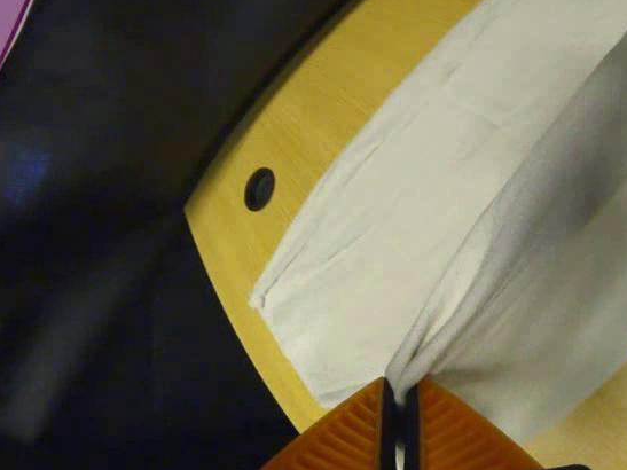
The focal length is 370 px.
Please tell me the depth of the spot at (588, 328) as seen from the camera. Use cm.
14.4 cm
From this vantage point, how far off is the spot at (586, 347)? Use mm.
144 mm
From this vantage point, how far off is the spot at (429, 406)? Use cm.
10.8 cm
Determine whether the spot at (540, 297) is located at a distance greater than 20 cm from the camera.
No
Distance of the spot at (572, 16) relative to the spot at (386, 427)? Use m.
0.315 m
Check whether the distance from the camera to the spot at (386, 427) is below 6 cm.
No
